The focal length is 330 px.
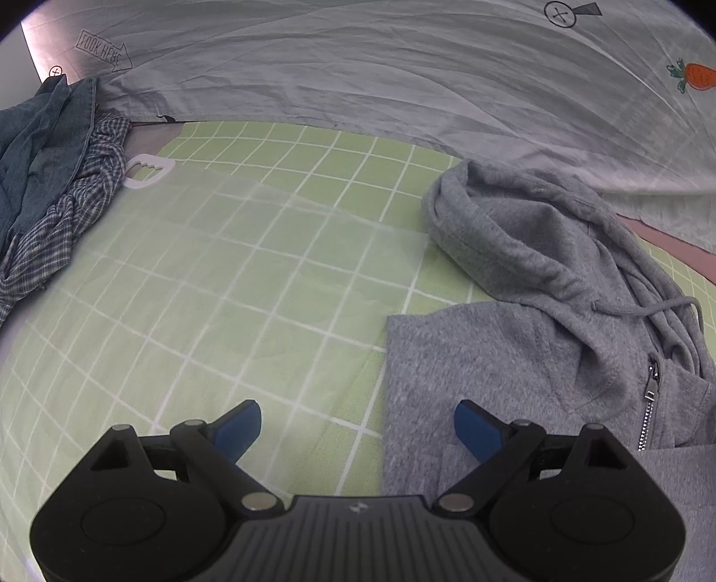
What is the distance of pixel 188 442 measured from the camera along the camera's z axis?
0.081m

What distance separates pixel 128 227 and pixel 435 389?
0.963 feet

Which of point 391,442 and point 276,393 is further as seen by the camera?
point 276,393

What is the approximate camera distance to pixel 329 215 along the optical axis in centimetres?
24.5

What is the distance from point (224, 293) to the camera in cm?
21.1

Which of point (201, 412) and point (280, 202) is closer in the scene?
point (201, 412)

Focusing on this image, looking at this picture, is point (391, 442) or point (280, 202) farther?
point (280, 202)

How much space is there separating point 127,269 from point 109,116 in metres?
0.366

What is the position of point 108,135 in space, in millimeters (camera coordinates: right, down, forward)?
(-348, -266, 310)

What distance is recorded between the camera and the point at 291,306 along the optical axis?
0.207m

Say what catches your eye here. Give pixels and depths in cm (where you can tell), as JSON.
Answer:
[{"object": "grey zip hoodie", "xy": [537, 314], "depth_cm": 18.0}, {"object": "green checked sheet", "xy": [224, 269], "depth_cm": 22.1}, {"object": "denim garment", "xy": [40, 152]}, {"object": "blue checked shirt", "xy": [67, 224]}]

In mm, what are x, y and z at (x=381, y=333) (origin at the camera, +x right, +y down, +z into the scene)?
(14, 4, 198)

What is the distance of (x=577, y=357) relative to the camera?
167mm

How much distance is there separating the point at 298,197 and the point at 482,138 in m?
0.186

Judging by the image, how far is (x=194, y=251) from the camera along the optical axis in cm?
23.0

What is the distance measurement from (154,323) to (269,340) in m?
0.089

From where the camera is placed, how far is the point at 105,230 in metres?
0.249

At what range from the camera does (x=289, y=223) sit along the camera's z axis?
241 millimetres
